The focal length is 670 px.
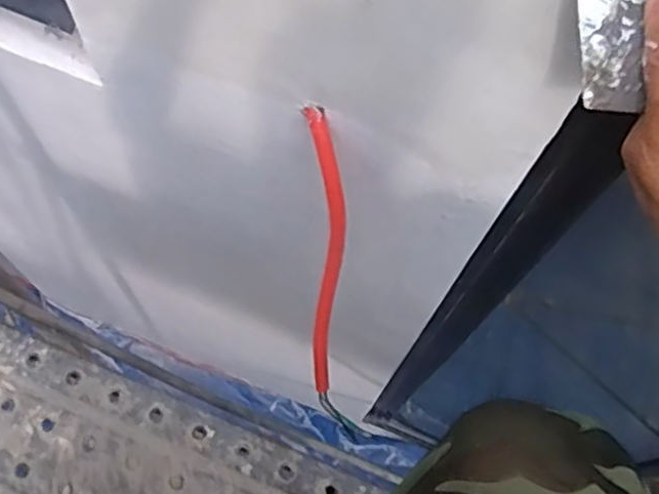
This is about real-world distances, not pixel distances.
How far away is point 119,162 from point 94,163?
69 mm

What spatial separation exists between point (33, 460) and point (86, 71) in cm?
48.9

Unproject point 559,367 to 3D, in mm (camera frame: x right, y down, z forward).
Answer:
(823, 432, 2406)

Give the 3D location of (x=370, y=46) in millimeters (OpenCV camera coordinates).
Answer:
(38, -183, 613)

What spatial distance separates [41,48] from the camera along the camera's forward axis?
0.91 metres

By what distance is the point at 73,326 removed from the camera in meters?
1.14

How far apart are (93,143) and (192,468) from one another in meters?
0.72

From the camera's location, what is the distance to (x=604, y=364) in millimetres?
2326

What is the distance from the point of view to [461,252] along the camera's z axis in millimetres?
902

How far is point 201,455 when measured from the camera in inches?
28.00

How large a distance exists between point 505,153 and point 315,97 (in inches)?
8.22

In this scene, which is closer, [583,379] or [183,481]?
[183,481]

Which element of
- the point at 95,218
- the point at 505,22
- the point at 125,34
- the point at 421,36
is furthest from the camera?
the point at 95,218

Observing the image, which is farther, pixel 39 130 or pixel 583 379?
pixel 583 379

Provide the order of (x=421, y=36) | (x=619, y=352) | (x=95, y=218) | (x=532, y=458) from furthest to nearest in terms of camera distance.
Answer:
(x=619, y=352) > (x=95, y=218) > (x=421, y=36) > (x=532, y=458)

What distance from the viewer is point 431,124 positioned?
0.67 metres

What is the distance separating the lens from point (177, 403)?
0.74 m

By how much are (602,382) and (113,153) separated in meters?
1.86

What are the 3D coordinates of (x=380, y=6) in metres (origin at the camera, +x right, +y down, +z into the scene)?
(0.043, -0.203, 0.565)

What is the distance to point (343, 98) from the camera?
0.70m

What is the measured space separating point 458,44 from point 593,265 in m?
1.96

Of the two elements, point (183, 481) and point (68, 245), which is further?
point (68, 245)

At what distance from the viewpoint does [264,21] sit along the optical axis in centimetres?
65.0
